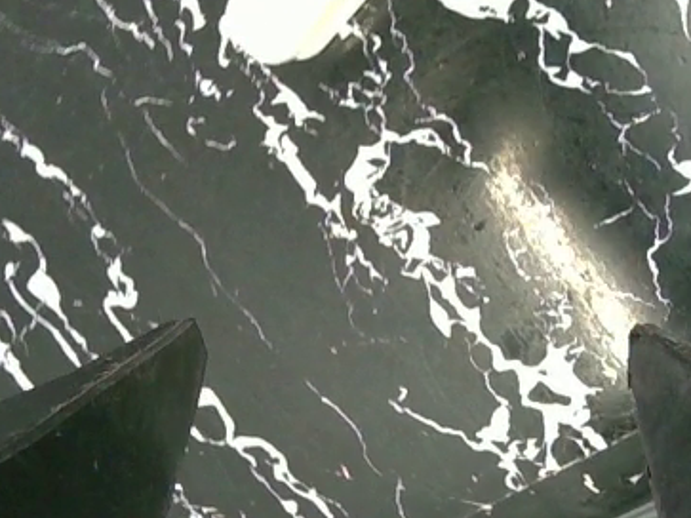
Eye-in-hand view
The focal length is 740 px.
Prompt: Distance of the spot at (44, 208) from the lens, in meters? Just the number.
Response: 0.355

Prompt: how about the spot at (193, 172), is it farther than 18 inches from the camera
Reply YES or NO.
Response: NO

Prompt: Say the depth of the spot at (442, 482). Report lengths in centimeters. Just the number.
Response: 33.0

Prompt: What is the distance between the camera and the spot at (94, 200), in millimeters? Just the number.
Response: 345

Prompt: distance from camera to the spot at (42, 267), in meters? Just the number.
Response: 0.365

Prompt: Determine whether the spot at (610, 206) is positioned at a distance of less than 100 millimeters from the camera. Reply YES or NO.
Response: NO

